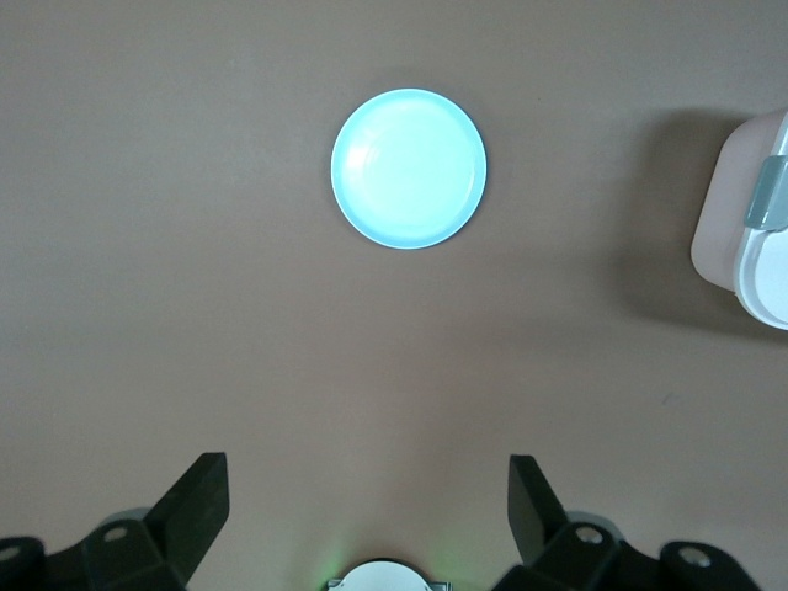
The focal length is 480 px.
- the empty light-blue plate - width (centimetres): 18.5
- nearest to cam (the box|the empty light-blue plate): box
